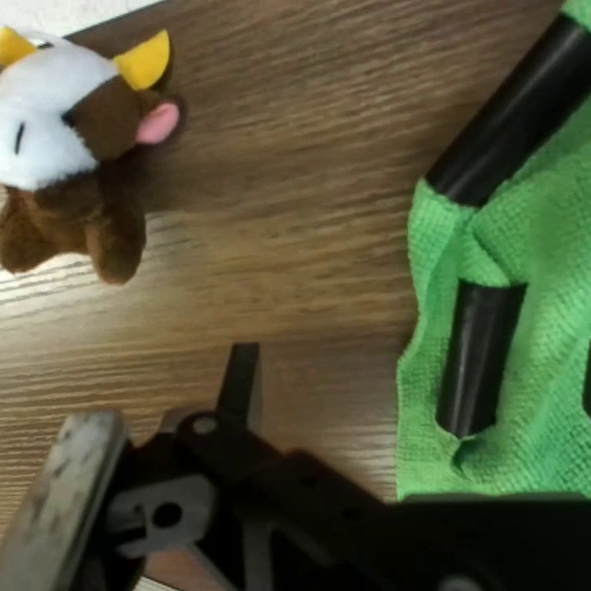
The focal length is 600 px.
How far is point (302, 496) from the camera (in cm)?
8.7
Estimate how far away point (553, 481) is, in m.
0.185
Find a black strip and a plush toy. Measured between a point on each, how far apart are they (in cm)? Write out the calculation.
Black strip: at (570, 60), depth ~ 13.8 cm
Plush toy: at (74, 105), depth ~ 15.5 cm
Gap in the image plane ~ 12.1 cm
Depth gap = 15.5 - 13.8 = 1.7 cm
Distance = sqrt(gap in the image plane**2 + depth gap**2) = sqrt(12.1**2 + 1.7**2) = 12.2 cm
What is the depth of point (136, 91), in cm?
16.7
